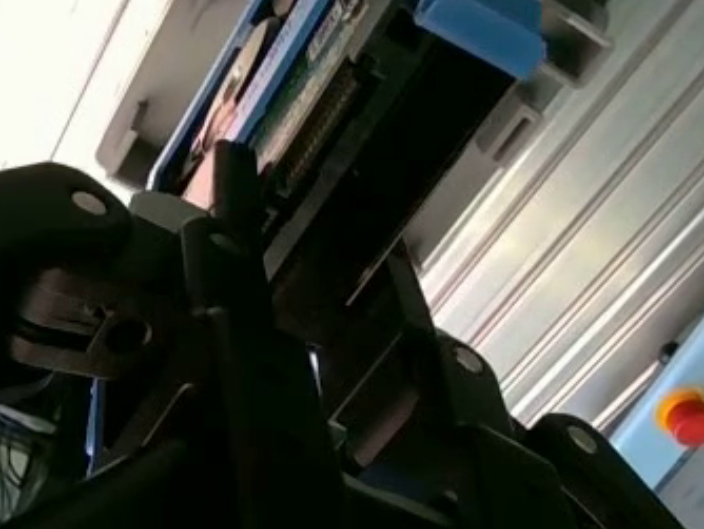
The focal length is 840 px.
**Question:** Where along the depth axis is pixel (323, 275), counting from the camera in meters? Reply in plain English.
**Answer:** In this image, the depth of pixel (323, 275) is roughly 0.141 metres.

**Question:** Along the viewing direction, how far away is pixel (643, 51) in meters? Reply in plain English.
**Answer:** The camera sees pixel (643, 51) at a depth of 0.485 metres.

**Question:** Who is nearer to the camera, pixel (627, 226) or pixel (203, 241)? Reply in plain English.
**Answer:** Between pixel (203, 241) and pixel (627, 226), the nearer to the camera turns out to be pixel (203, 241).

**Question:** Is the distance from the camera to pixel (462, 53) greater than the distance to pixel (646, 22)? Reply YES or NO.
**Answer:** NO.

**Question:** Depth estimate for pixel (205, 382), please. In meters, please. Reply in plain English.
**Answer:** In this image, the depth of pixel (205, 382) is roughly 0.091 metres.

